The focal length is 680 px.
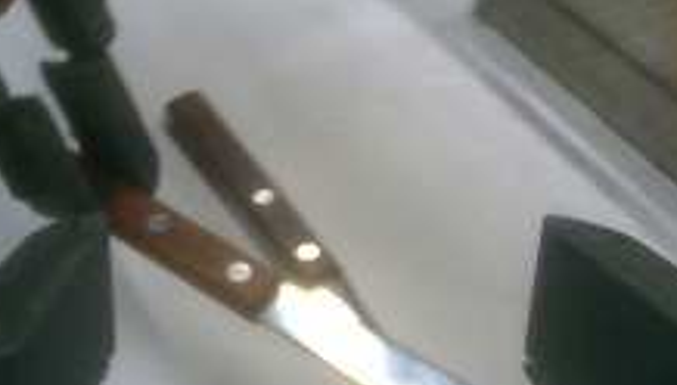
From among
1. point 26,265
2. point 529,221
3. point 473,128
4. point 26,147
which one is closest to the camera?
point 26,265

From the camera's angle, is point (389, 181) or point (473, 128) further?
point (473, 128)

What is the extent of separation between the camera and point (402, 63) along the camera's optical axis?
0.293 meters

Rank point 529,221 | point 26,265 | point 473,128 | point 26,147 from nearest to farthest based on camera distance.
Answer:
point 26,265 → point 26,147 → point 529,221 → point 473,128

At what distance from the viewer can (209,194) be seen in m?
0.242

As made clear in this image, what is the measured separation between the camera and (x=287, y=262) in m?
0.218

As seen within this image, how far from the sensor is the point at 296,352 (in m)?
0.205

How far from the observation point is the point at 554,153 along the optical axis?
0.266m

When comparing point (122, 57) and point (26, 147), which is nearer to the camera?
point (26, 147)

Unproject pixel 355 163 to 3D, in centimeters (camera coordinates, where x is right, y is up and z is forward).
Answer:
(0.6, 1.1, 25.6)

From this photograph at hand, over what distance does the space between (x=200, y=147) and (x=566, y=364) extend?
0.580 ft

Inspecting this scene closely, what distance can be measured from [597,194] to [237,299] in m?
0.151

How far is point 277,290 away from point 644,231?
0.472ft

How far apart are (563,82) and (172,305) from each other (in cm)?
17.9

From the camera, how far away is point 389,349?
16.1 cm

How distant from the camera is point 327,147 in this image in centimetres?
26.1

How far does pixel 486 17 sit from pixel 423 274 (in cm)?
13.8

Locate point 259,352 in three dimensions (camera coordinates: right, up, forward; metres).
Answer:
(-0.025, -0.049, 0.204)

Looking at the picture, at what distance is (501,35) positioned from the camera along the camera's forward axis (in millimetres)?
305

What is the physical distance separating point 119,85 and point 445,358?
0.125 m

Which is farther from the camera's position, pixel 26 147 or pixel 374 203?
pixel 374 203

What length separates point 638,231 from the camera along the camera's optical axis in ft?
0.803

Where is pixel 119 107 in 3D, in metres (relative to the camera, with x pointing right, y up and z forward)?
(-0.059, 0.023, 0.178)
